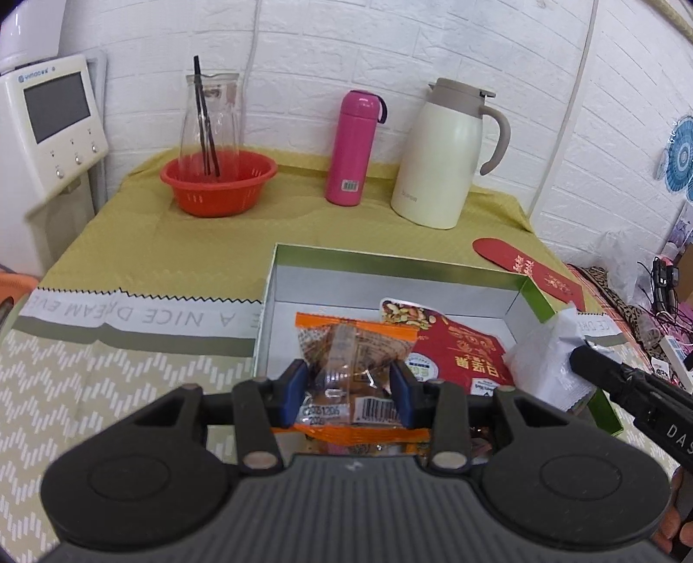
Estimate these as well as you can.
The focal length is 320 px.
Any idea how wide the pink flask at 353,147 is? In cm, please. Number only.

6.3

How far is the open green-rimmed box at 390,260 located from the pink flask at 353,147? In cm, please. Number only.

27.8

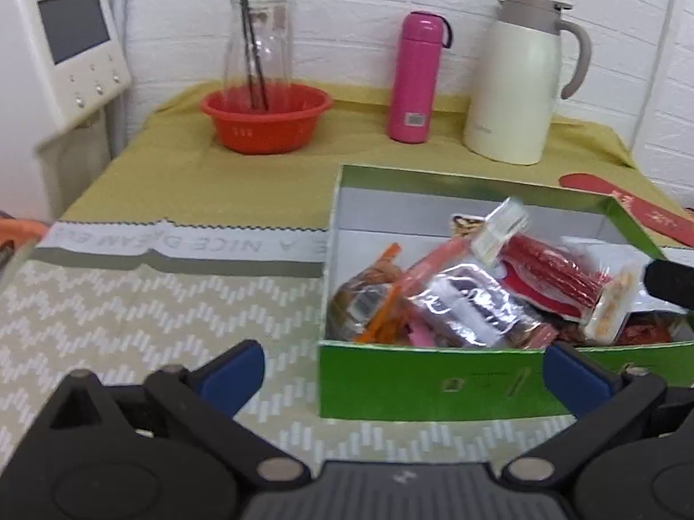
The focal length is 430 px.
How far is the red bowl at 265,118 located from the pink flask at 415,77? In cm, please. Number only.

23.2

